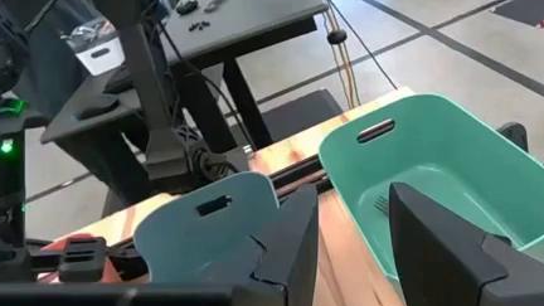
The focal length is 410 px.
Question: For this image, determine the depth of the surface at (407, 18). In metres, please.
Answer: approx. 2.98 meters

Question: The surface at (460, 52): less than 3 meters from camera? Return a boolean.
Answer: true

Question: Quick one: depth of the surface at (423, 56)? In metres, please.
Answer: approx. 2.48 meters

Question: Depth reading at the surface at (406, 56)? In metres, please.
Answer: approx. 2.56 meters

